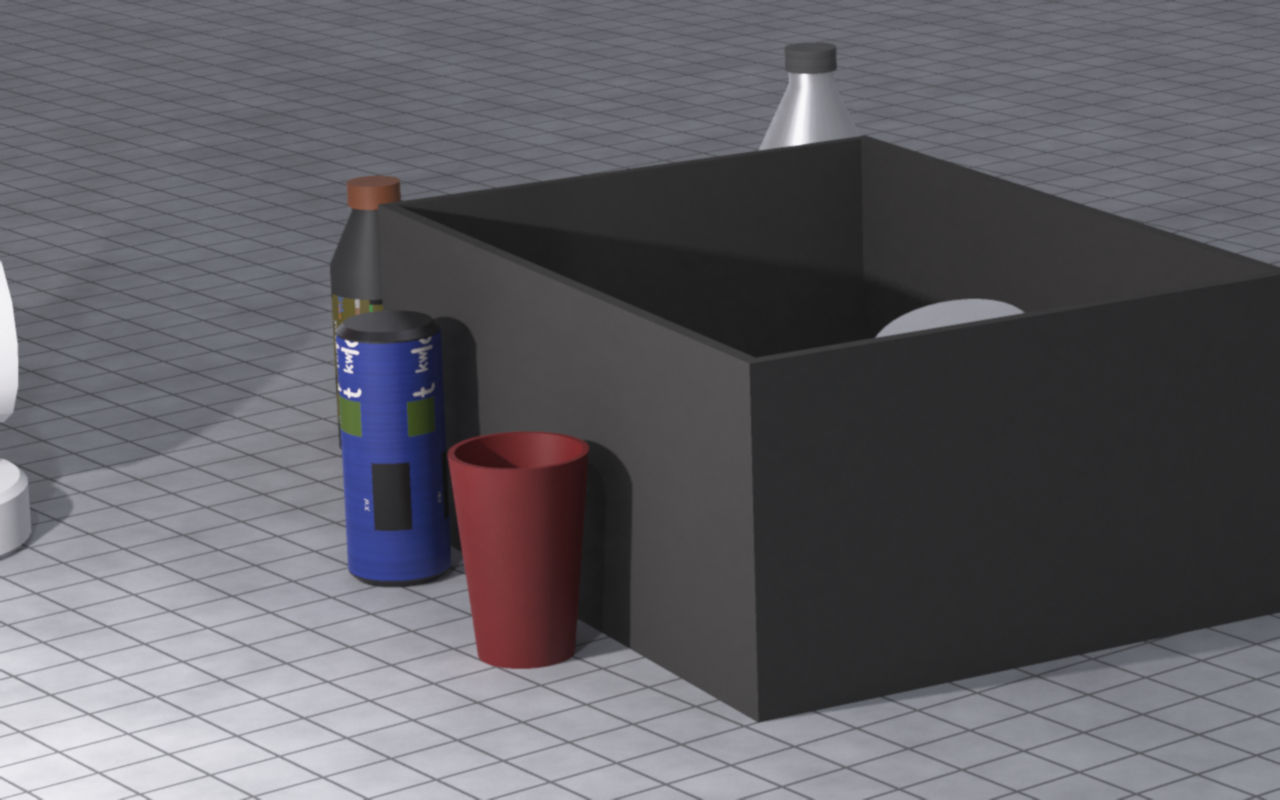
**I want to know how far the can seen at (393,448) is from the camera. Use a full sentence.**
The can seen at (393,448) has a depth from the camera of 211cm.

**Report the depth value at the surface at (234,373). Use a full sentence.**
Measured from the camera, the surface at (234,373) is 256cm away.

**Estimate the distance that separates the surface at (1061,257) and the can seen at (393,448). Use a full sentence.**
A straight line from the surface at (1061,257) to the can seen at (393,448) would be 36cm long.

**I'd like the distance from the camera to the cup seen at (522,542). Use a full sentence.**
Looking through the camera, the cup seen at (522,542) is about 198cm away.

**Which object lies further away from the lens, the surface at (1030,548) or the surface at (1118,91)? Use a full sentence.**
Given the surface at (1030,548) and the surface at (1118,91), the farther one from the lens is the surface at (1118,91).

**does the surface at (407,528) sit further than 400cm away from the lens
Write 1 for yes and 0 for no.**
0

**how far away is the surface at (600,589) from the camera in this shot
Use a full sentence.**
Relative to the camera, the surface at (600,589) sits at a depth of 205cm.

**Estimate depth: the surface at (1061,257). Use a full sentence.**
The surface at (1061,257) sits 218cm from the camera.

